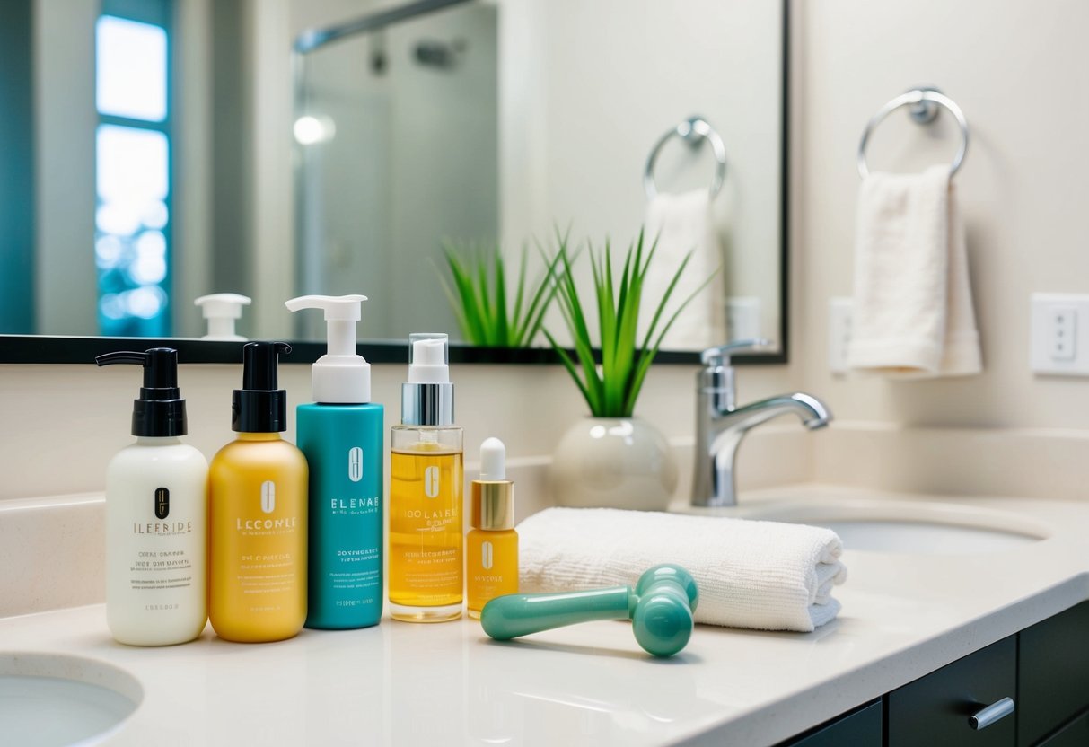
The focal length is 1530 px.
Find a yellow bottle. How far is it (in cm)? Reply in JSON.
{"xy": [259, 514], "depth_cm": 85.0}
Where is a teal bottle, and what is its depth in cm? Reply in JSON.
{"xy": [342, 478], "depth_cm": 88.4}
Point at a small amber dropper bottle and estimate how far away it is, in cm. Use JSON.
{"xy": [491, 532], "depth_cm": 92.5}
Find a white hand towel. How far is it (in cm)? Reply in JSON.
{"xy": [695, 545], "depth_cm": 92.8}
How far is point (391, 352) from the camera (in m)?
1.13
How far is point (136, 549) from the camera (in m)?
0.83
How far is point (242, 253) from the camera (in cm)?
113.7
